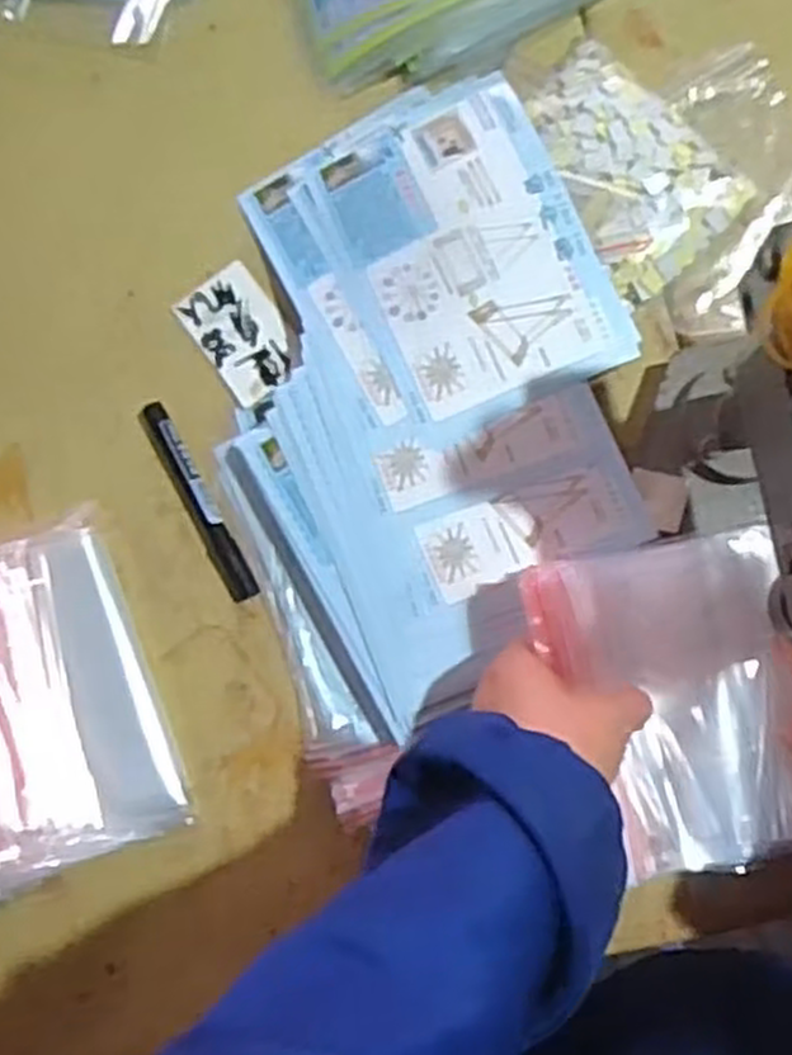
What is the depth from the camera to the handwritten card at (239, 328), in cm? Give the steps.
Edge pixels: (203, 281), (277, 387)
Actual span parallel to the image plane ≈ 8.2 cm
Span in pixels = √((277 - 203)² + (387 - 281)²) = 129 px
Focal length ≈ 1000 px
Distance = focal length · actual span / span in pixels = 1000 · 8.2 / 129 = 63.6 cm
